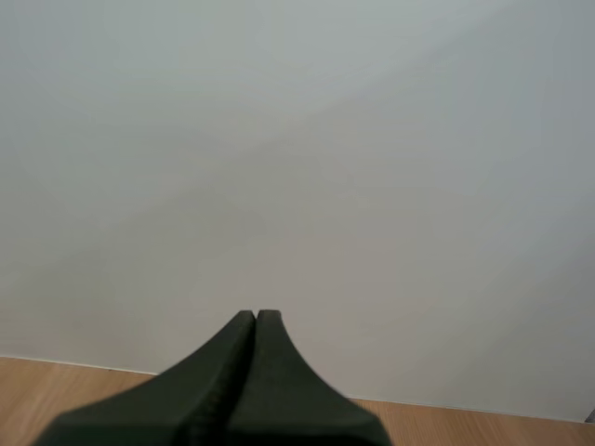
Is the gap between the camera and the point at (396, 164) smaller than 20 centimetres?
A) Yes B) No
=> B
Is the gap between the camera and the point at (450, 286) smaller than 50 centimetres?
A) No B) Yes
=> B
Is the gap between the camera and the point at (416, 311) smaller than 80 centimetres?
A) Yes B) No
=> A
